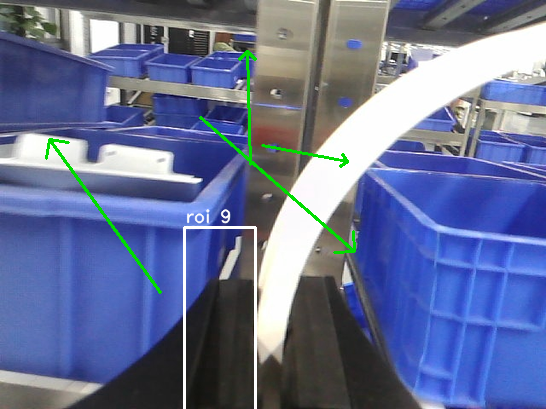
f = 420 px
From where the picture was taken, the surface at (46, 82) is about eighty-six centimetres away.
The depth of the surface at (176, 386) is seven centimetres.
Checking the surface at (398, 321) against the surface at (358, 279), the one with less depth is the surface at (398, 321).
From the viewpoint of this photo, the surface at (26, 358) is thirty-six centimetres away.
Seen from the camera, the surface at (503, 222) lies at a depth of seventy-three centimetres.
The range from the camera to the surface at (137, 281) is thirty-four centimetres.
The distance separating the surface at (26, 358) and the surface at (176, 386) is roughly thirty-six centimetres.
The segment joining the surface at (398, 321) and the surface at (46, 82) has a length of seventy-nine centimetres.
